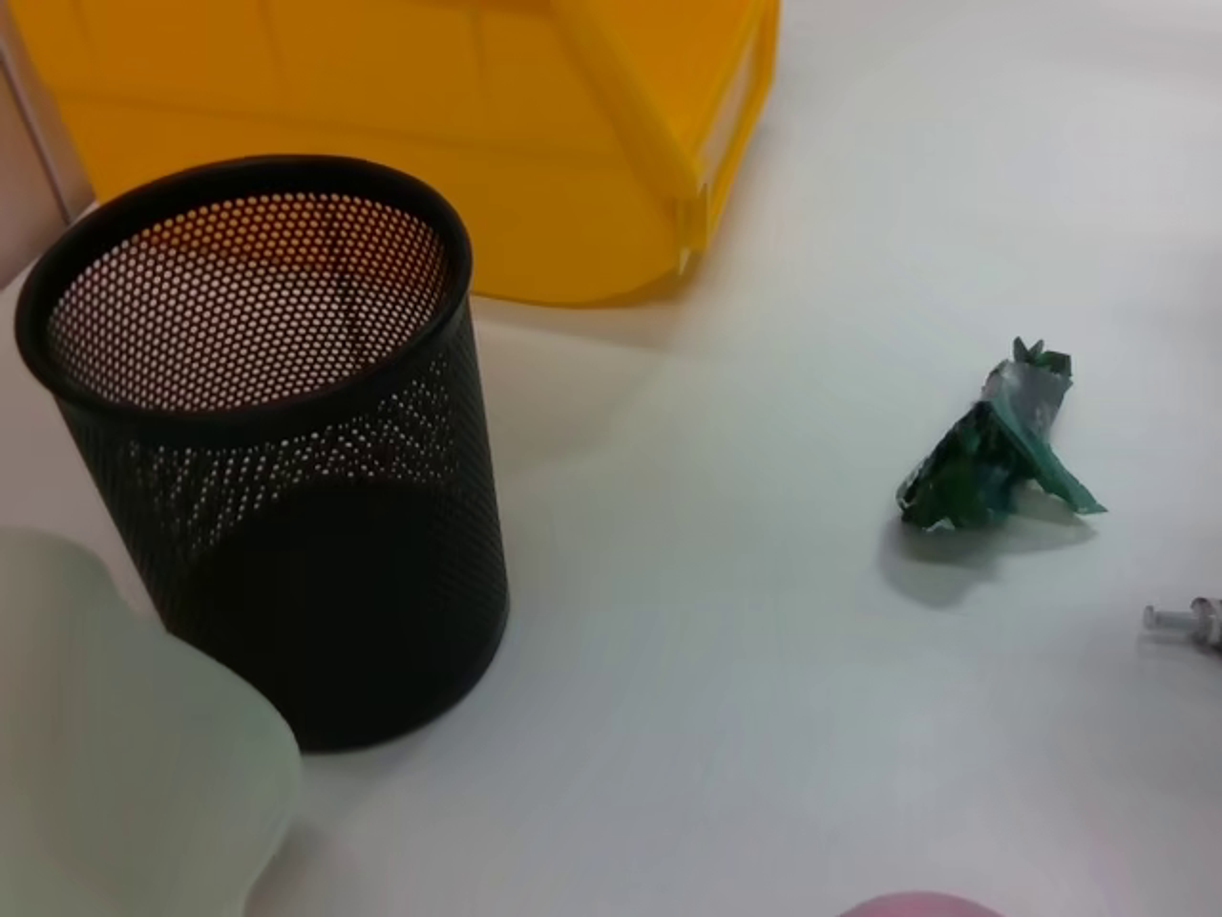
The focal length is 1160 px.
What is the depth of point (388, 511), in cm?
22.0
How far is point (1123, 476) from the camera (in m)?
0.316
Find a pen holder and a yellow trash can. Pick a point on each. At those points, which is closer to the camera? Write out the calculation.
Pen holder: pixel (289, 440), depth ≈ 19.5 cm
Yellow trash can: pixel (478, 136), depth ≈ 32.6 cm
Depths: 19.5 < 32.6
Answer: pen holder
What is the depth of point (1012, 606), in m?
0.286
